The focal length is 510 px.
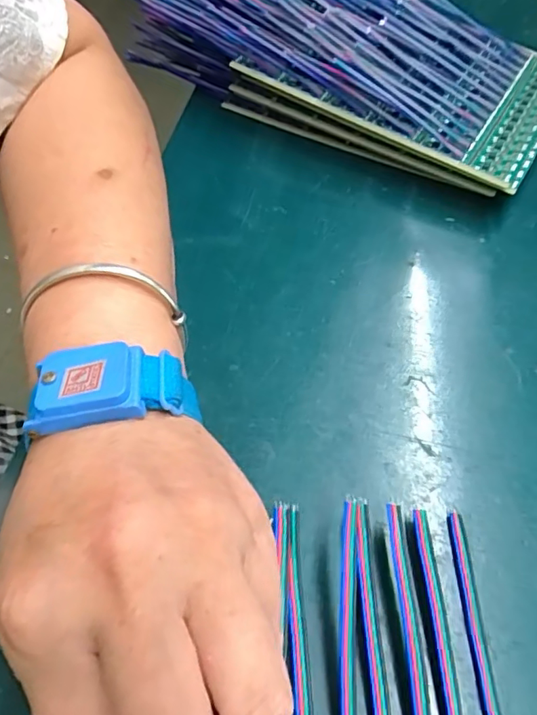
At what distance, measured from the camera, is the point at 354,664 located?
0.183 meters

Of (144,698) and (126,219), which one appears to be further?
(126,219)

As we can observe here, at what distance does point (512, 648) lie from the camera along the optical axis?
7.24 inches

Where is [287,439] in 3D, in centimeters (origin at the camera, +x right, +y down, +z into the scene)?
(0.8, 3.6, 23.0)

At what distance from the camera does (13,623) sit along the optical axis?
12.3 cm

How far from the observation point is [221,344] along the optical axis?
257mm

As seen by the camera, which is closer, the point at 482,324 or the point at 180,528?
the point at 180,528

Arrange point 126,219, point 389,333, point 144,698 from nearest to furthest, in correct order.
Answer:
point 144,698
point 126,219
point 389,333

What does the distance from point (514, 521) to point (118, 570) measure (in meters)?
0.160

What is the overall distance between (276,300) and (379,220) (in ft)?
0.298

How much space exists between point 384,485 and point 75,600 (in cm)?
13.2

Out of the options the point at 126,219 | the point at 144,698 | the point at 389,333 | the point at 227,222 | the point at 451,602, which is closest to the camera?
the point at 144,698

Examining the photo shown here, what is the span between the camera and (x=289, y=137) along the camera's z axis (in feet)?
1.191

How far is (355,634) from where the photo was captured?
186 millimetres

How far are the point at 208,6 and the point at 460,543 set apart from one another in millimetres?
367

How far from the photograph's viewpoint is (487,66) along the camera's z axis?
367mm

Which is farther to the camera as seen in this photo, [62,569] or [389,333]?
[389,333]

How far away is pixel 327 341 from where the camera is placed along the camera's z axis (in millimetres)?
258

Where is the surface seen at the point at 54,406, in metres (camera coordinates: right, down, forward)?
(-0.068, 0.015, 0.168)

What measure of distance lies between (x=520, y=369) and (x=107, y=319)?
0.635ft

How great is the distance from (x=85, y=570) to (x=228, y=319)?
159mm

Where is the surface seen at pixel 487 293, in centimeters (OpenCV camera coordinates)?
(12.0, -3.5, 27.5)

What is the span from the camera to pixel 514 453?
0.735 ft
